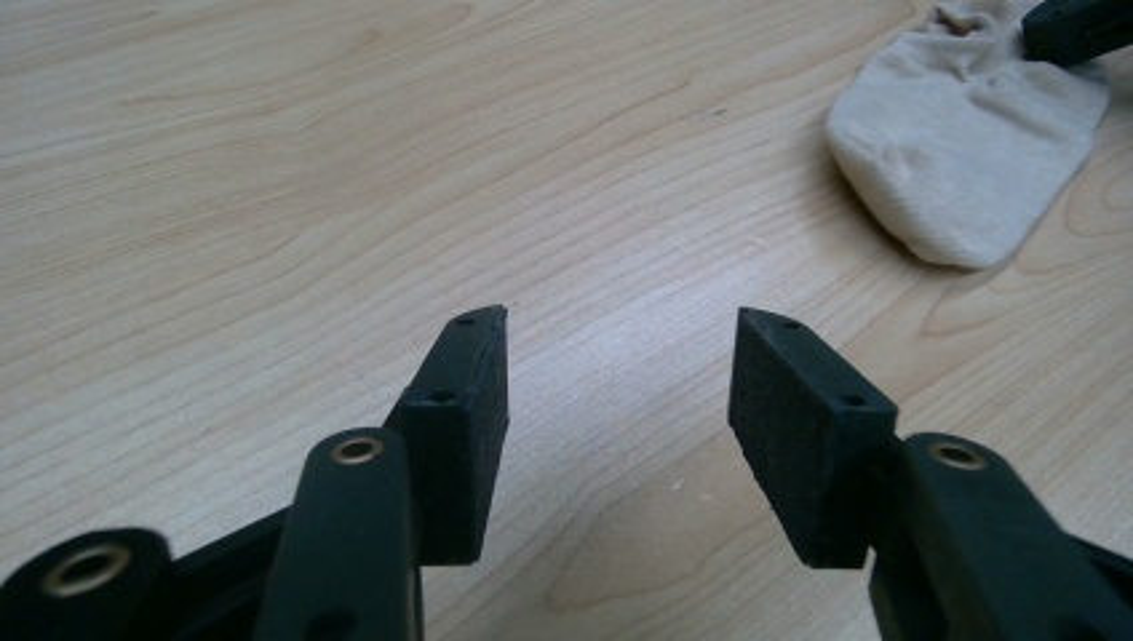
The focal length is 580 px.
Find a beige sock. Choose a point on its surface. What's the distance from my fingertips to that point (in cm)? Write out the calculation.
Where the fingertips would meet: pixel (616, 359), depth ≈ 11.4 cm
Beige sock: pixel (960, 124), depth ≈ 21.8 cm
Ahead = object depth - fingertip depth = 21.8 - 11.4 = 10.4 cm
Right of the fingertips ≈ 14.0 cm
Down from the fingertips ≈ -8.2 cm
Straight-line distance = √(ahead² + right² + down²) = √(10.4² + 14.0² + (-8.2)²) = 19.3 cm
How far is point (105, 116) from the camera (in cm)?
20.9
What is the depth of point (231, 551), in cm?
6.3
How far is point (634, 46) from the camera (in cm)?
24.3
